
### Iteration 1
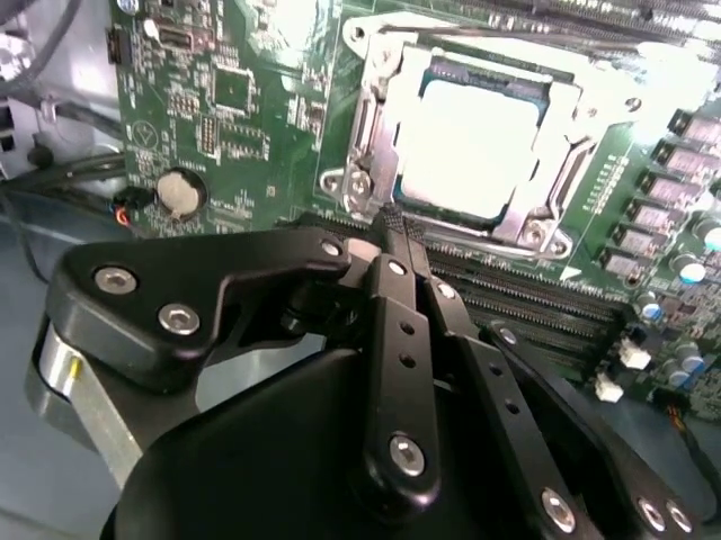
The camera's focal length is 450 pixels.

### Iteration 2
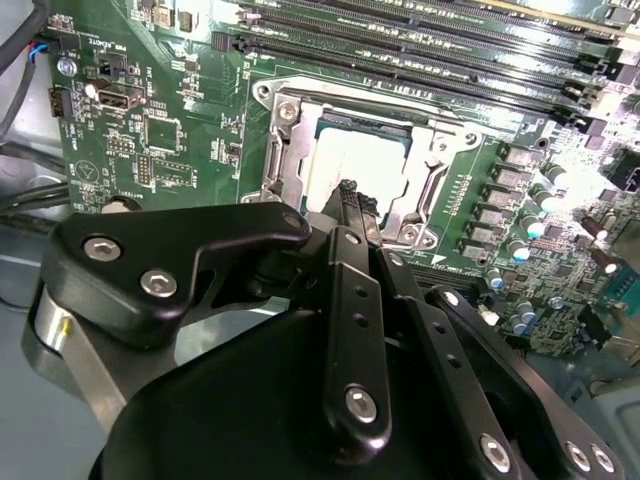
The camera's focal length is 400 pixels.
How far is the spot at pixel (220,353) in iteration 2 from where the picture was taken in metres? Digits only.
0.070
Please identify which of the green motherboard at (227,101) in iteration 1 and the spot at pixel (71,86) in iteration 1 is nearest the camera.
green motherboard at (227,101) in iteration 1
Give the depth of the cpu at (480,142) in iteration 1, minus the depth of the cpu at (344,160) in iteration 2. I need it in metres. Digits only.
-0.025
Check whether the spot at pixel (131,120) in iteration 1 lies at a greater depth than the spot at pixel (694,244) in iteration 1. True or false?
true
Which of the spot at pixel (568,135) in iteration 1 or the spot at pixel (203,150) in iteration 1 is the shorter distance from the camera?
spot at pixel (568,135) in iteration 1
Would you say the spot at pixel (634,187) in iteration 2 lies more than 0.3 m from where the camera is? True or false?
false
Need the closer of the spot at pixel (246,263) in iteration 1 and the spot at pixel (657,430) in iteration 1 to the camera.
spot at pixel (246,263) in iteration 1
